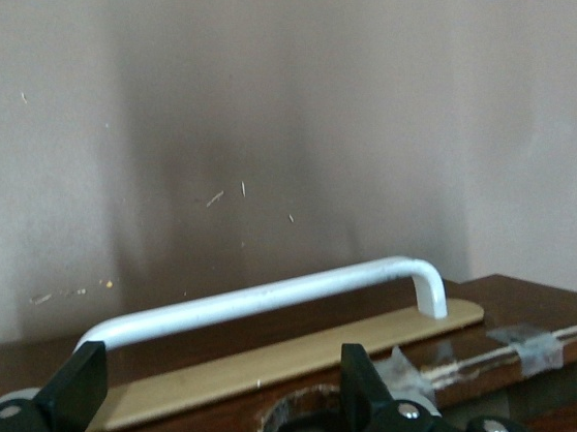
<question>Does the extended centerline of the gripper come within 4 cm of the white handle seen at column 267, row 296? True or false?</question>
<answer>true</answer>
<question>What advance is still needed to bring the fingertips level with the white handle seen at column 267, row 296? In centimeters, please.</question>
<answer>~2.5 cm</answer>
